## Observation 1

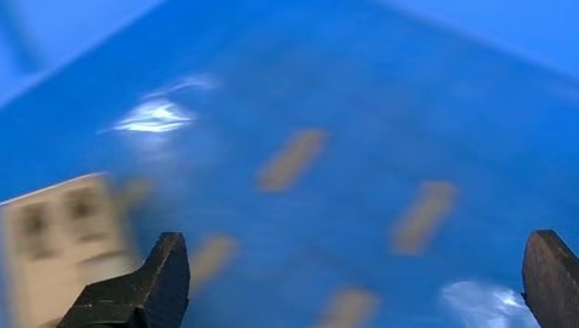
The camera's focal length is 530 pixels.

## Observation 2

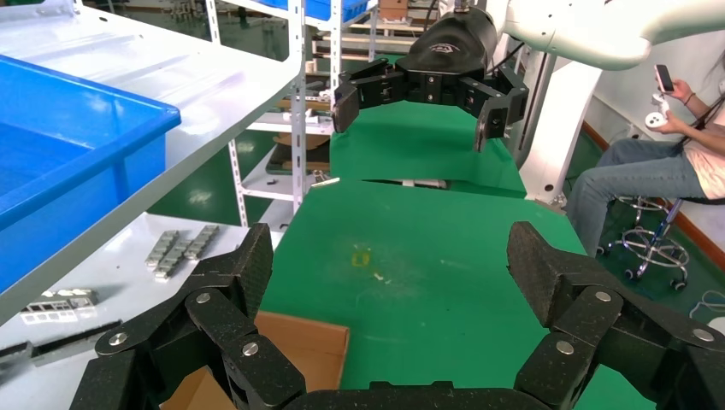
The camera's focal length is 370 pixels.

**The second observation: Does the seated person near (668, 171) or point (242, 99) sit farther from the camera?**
the seated person near (668, 171)

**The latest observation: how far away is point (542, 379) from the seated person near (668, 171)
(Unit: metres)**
around 1.918m

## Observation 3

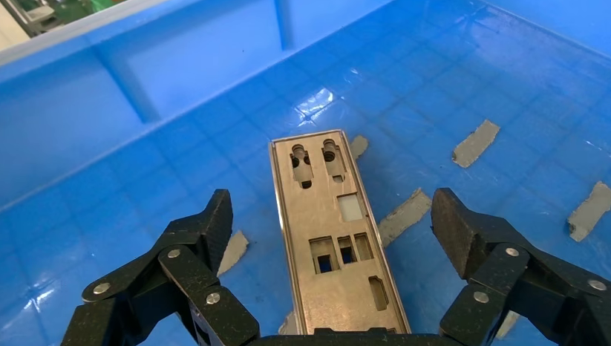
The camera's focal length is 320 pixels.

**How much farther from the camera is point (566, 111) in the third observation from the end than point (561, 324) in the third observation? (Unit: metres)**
0.186m

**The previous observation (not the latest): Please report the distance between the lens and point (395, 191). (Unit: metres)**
around 0.901m

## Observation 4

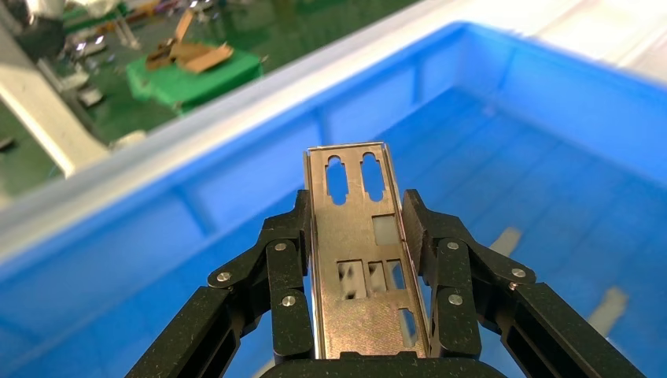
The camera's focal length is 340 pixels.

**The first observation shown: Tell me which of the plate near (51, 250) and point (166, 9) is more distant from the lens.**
point (166, 9)

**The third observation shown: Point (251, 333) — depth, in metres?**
around 0.077m

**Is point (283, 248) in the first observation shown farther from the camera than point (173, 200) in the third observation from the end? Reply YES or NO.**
NO

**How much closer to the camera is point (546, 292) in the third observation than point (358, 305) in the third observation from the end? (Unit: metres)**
0.506m

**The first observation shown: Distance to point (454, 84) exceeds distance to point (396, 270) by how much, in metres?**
around 0.078m

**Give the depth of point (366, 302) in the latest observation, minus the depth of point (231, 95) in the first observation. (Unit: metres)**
-0.155m

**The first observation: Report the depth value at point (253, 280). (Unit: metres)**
around 0.222m

